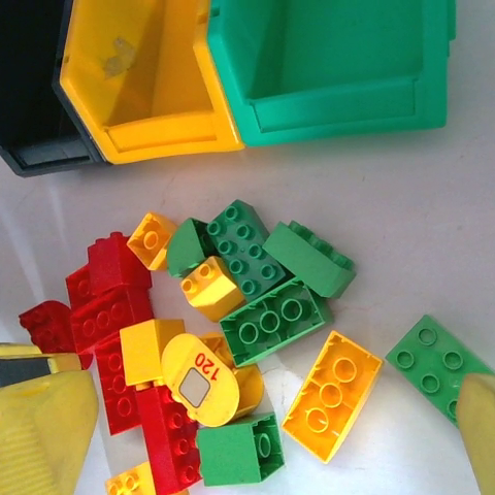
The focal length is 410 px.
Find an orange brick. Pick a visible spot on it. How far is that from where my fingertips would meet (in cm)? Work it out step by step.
Where the fingertips would meet: pixel (278, 392), depth ≈ 9.4 cm
Orange brick: pixel (334, 394), depth ≈ 22.3 cm
Forward = object depth - fingertip depth = 22.3 - 9.4 = 12.9 cm
Right of the fingertips ≈ 3.3 cm
Down from the fingertips ≈ 4.7 cm
Total distance = √(forward² + right² + down²) = √(12.9² + 3.3² + 4.7²) = 14.1 cm
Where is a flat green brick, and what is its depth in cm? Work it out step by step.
Pixel: (430, 361)
Edge pixels: (420, 391), (463, 344)
Span in the image = √((463 - 420)² + (391 - 344)²) = 64 px
Real span ≈ 3.1 cm
Depth = focal length · real span / span in the image = 410 · 3.1 / 64 = 19.9 cm
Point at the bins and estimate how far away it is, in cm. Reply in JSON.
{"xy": [325, 108], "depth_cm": 22.7}
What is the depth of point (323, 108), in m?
0.227
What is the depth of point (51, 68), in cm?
38.7
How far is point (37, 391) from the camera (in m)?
0.080
